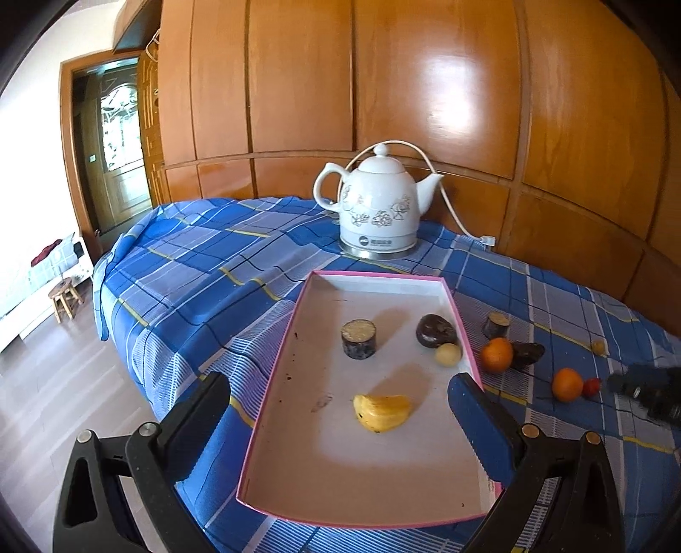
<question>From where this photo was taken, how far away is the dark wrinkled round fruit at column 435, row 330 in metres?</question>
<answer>0.272 meters.</answer>
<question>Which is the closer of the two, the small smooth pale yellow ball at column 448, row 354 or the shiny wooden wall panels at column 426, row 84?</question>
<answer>The small smooth pale yellow ball.</answer>
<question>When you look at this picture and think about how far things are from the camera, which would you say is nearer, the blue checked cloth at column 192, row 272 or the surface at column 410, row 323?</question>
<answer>The surface at column 410, row 323.</answer>
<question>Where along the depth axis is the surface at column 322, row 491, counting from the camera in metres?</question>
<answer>0.160 meters.</answer>
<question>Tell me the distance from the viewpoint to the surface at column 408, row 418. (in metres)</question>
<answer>0.212 meters.</answer>
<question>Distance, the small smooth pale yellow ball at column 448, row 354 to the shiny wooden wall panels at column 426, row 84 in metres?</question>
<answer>0.537 meters.</answer>
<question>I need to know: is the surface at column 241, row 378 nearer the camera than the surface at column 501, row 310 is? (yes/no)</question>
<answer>Yes.</answer>
